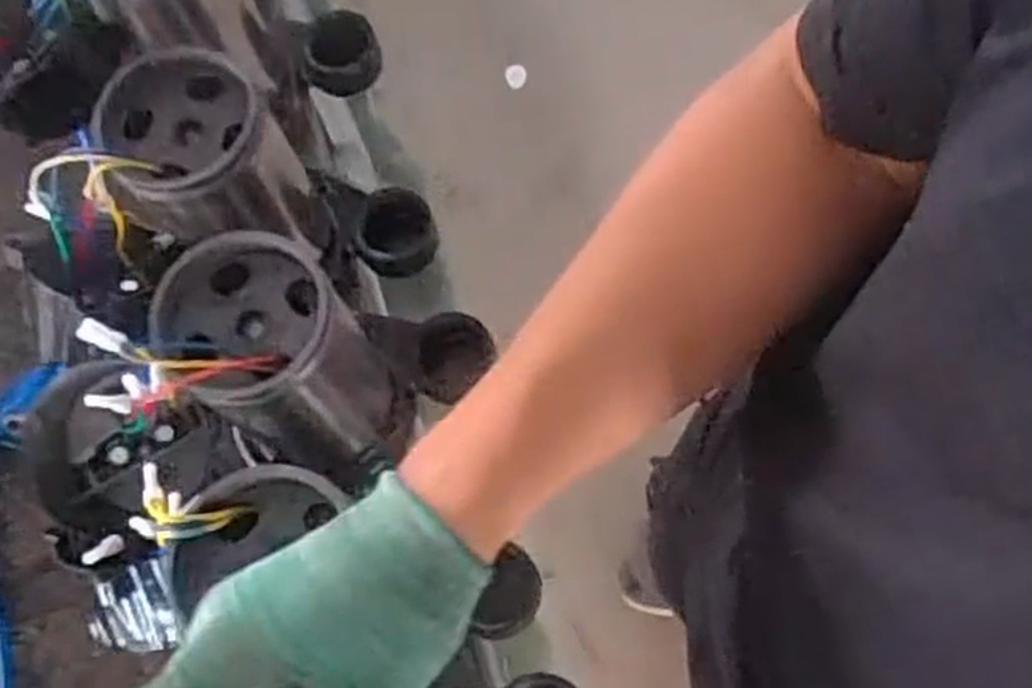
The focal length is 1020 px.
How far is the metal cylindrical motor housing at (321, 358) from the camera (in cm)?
59.1
